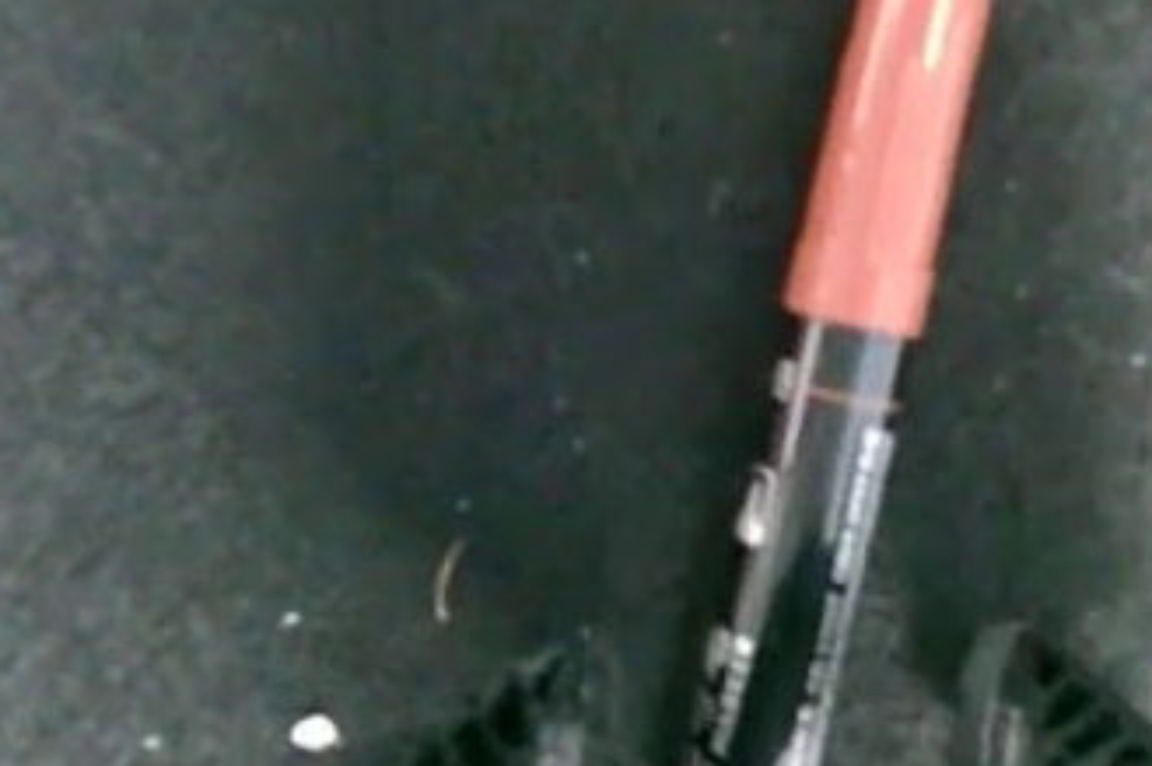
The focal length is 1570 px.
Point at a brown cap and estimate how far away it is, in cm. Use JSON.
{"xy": [863, 260], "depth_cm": 12.8}
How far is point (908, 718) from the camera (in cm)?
14.1
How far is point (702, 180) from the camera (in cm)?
13.4
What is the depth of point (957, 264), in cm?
13.5
